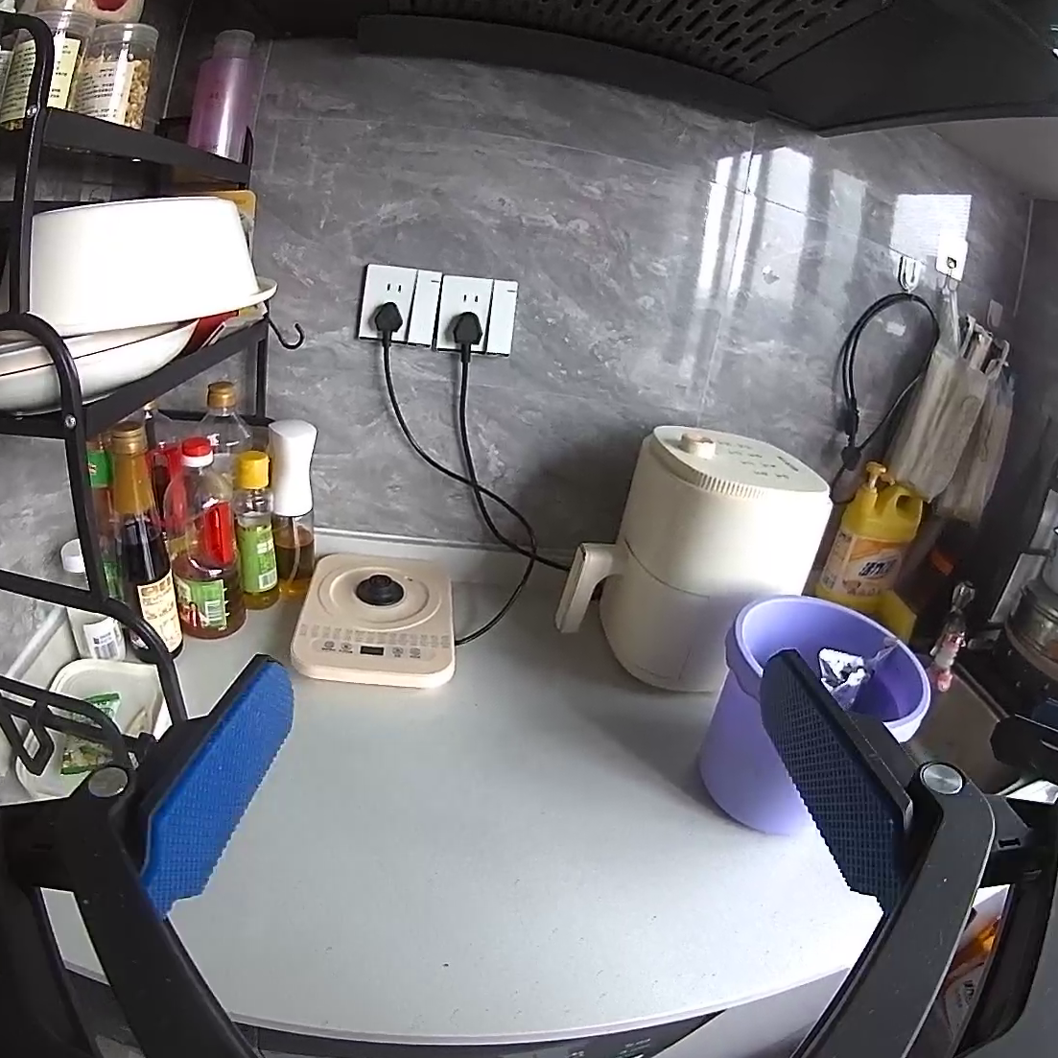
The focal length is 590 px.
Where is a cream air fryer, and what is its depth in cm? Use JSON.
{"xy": [723, 522], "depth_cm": 53.6}
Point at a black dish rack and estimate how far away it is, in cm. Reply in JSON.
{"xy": [152, 153], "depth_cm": 31.2}
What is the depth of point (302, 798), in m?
0.415
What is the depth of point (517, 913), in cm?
35.3
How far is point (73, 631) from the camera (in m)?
0.452
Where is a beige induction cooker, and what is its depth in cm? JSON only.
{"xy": [377, 622], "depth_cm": 61.8}
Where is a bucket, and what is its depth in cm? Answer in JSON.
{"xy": [744, 777], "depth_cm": 42.9}
